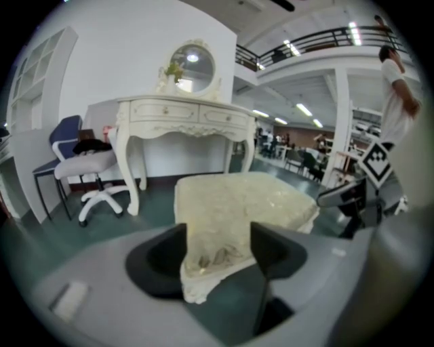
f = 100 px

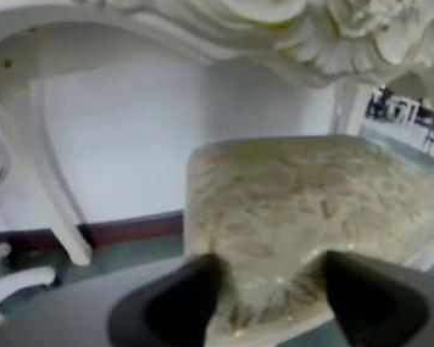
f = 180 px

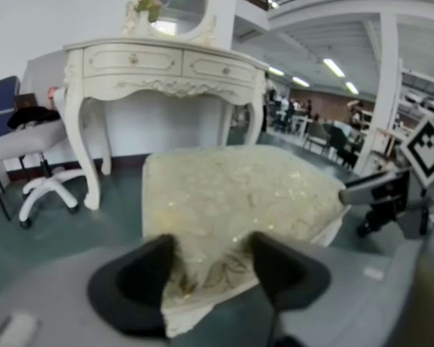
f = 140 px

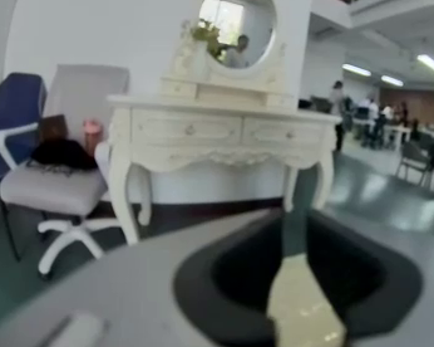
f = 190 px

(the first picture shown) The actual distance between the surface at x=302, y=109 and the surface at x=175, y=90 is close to 15.4 ft.
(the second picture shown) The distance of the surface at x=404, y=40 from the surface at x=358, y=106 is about 1.7 ft.
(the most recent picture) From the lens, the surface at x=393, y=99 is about 12.9 ft away.
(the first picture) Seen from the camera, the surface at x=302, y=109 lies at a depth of 9.5 ft.
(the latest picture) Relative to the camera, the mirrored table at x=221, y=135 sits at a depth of 2.3 ft.
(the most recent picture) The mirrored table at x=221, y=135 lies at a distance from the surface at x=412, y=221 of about 5.2 ft.
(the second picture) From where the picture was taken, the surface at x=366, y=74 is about 0.2 ft away.
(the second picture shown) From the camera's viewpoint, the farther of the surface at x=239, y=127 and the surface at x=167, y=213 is the surface at x=167, y=213.
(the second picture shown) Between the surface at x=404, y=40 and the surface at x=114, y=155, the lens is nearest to the surface at x=404, y=40.
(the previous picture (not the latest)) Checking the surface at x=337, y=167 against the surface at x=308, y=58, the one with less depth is the surface at x=337, y=167.
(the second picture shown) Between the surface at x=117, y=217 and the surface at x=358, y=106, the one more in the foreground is the surface at x=358, y=106.
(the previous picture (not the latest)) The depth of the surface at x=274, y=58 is 12.6 ft.
